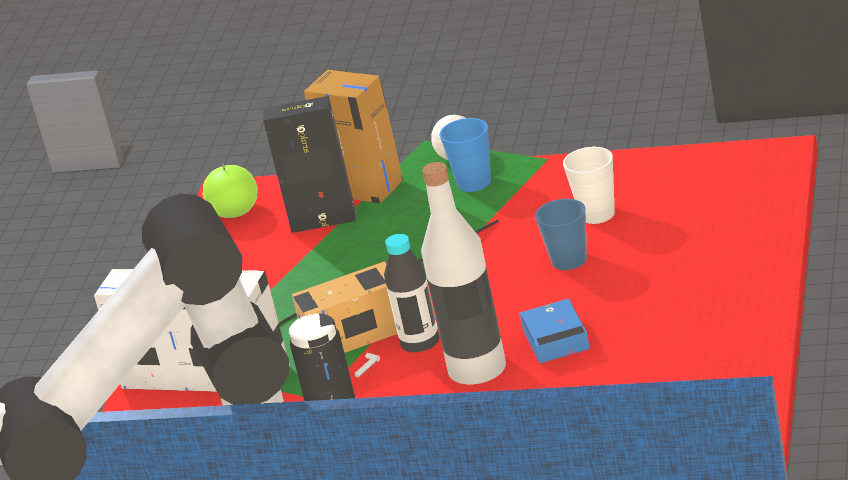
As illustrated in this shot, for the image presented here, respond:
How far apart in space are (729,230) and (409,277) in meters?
0.465

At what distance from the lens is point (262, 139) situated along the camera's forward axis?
5966mm

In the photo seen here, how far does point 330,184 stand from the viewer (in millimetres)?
3861

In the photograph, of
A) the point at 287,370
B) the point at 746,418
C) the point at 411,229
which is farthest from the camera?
the point at 411,229

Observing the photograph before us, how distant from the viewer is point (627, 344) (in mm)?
3509

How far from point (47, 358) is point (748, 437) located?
2.499 metres

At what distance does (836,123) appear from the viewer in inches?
219.27

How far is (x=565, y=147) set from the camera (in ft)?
18.675

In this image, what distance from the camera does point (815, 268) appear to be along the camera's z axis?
513.8cm

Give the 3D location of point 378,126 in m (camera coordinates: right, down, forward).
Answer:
(-0.065, -0.161, 3.891)

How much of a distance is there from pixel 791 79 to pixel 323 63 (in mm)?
1170

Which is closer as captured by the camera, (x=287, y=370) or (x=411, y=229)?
(x=287, y=370)

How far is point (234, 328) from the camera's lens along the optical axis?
130.47 inches

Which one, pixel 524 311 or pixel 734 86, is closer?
pixel 524 311

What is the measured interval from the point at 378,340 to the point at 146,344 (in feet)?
1.537

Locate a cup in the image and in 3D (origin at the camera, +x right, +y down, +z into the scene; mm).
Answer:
(564, 232), at (187, -10, 3642)

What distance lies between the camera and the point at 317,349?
3.401 m

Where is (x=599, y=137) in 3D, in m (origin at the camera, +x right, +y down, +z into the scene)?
(0.365, -0.213, 5.701)
